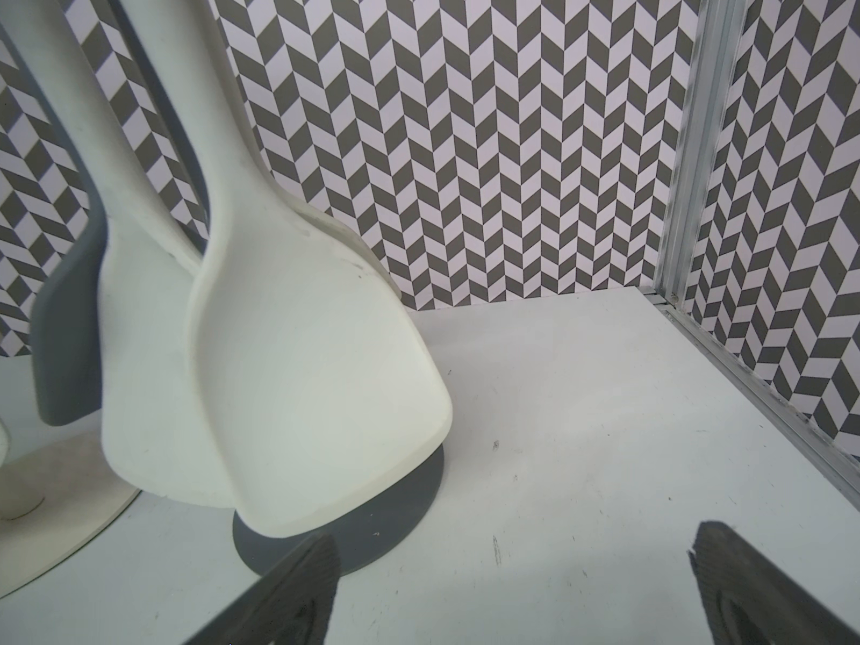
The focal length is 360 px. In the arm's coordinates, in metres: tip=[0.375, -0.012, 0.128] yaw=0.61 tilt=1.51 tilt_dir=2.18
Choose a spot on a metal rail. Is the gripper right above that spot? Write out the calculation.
Metal rail: pixel (778, 410)
Going straight down, the gripper lands: below the picture
Gap right in the picture ≈ 0.264 m
Gap up in the picture ≈ 0.194 m
Picture right, in the arm's axes = (cos(yaw), sin(yaw)) = (cos(0.61), sin(0.61)) = (0.820, 0.573)
Picture up, in the arm's axes = (-sin(yaw), cos(yaw)) = (-0.573, 0.820)
Move = gap right * picture right + gap up * picture up = 0.264 * (0.820, 0.573) + 0.194 * (-0.573, 0.820) = (0.105, 0.310) m
New position = tip + move = (0.375, -0.012) + (0.105, 0.310) = (0.480, 0.298) m
Length of the move = sqrt(0.105^2 + 0.310^2) = 0.327 m
Lined up (within 0.02 m)? 0.327 >= 0.02, so no
